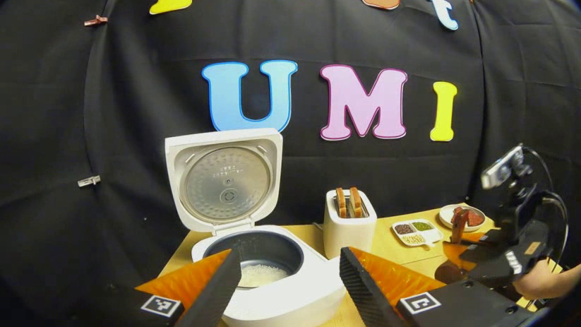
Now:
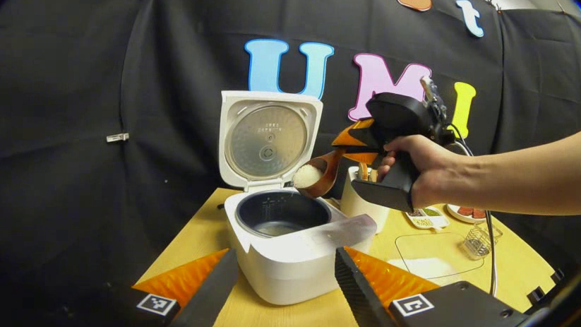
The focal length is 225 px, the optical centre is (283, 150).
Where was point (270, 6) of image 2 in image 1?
[224, 24]
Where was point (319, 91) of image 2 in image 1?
[286, 113]
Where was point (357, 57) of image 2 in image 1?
[324, 70]
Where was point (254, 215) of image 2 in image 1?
hidden
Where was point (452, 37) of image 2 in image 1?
[425, 34]
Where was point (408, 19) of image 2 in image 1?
[376, 20]
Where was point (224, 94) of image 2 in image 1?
[168, 142]
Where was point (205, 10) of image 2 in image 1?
[158, 37]
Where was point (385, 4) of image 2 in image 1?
[349, 7]
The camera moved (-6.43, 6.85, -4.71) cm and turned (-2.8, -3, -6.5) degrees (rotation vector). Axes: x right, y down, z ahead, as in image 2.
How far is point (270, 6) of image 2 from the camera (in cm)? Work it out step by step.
In image 1: (224, 24)
Lens distortion: too large to triangulate
Depth ≈ 69.0 cm
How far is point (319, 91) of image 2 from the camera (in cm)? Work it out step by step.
In image 1: (286, 113)
Lens distortion: too large to triangulate
Depth ≈ 78.6 cm
